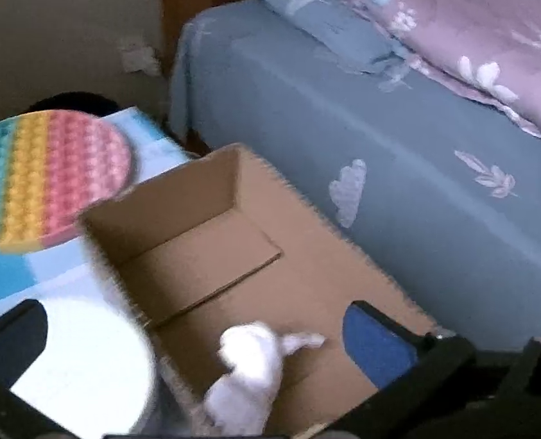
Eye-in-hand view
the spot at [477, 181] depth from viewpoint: 0.642 metres
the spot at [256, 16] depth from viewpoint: 0.978 metres
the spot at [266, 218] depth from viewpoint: 0.355 metres
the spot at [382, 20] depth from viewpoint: 0.841 metres
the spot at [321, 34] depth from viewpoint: 0.894 metres
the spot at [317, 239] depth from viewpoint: 0.312 metres
